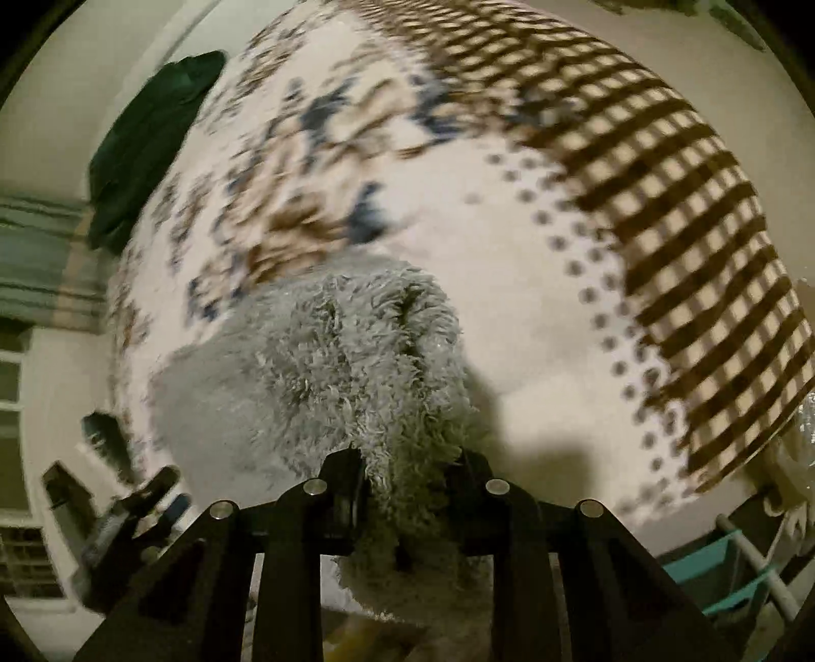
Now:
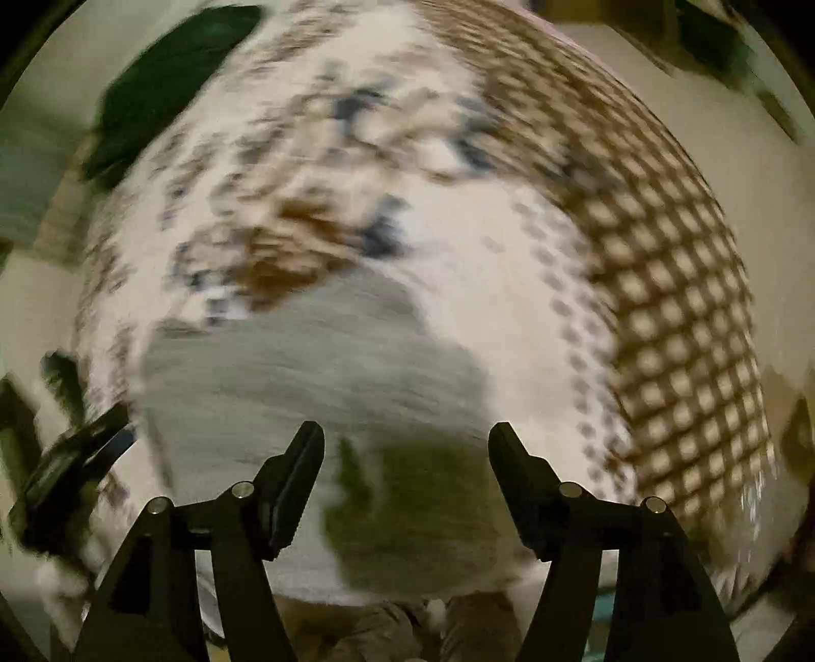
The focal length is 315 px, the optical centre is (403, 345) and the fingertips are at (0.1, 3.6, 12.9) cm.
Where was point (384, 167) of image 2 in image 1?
[356, 159]
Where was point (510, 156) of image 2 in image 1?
[472, 115]
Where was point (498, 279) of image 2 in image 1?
[486, 230]
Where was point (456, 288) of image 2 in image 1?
[446, 250]
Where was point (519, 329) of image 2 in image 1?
[519, 275]
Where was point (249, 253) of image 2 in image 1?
[252, 272]
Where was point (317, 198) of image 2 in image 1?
[302, 204]
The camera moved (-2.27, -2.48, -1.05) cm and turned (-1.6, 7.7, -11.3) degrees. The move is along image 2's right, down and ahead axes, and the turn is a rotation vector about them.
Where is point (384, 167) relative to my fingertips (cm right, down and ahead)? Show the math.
In image 1: (356, 159)
Lens distortion: too large to triangulate
Depth by eye ≈ 24.5 cm
Right of the camera ≈ -1.7 cm
Down from the camera ≈ -15.6 cm
Offset = (right, down, depth) − fingertips = (-1.7, -15.6, 24.5) − (0.1, 3.6, 12.9) = (-1.8, -19.2, 11.6) cm
Between the fingers? no
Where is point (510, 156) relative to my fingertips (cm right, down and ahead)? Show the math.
In image 1: (472, 115)
Lens distortion: too large to triangulate
Depth by eye ≈ 20.9 cm
Right of the camera ≈ 8.6 cm
Down from the camera ≈ -15.2 cm
Offset = (right, down, depth) − fingertips = (8.6, -15.2, 20.9) − (0.1, 3.6, 12.9) = (8.5, -18.8, 8.0) cm
Between the fingers? no
